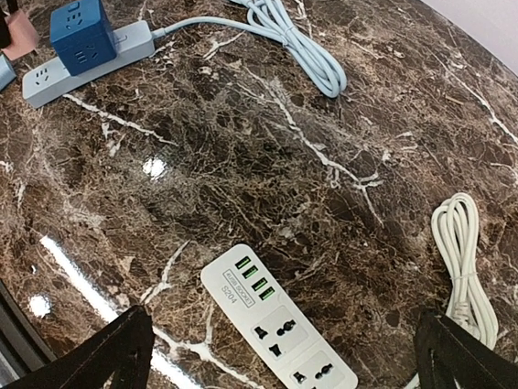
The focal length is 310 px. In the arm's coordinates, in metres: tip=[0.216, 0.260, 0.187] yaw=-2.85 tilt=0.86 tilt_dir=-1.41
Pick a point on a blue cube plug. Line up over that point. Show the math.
Blue cube plug: pixel (82, 34)
Where the gripper would land: (258, 309)
Gap right in the picture ≈ -0.189 m
Gap up in the picture ≈ 0.233 m
Picture right, in the arm's axes = (cos(yaw), sin(yaw)) = (cos(-2.85), sin(-2.85)) = (-0.958, -0.287)
Picture up, in the arm's axes = (-sin(yaw), cos(yaw)) = (0.287, -0.958)
Move = gap right × picture right + gap up × picture up = -0.189 × (-0.958, -0.287) + 0.233 × (0.287, -0.958) = (0.248, -0.169) m
Target = tip + move = (0.216, 0.260) + (0.248, -0.169) = (0.464, 0.091) m
Distance to move = √(0.248² + (-0.169)²) = 0.300 m
Lined up before the move (within 0.02 m)? 0.300 ≥ 0.02, so no
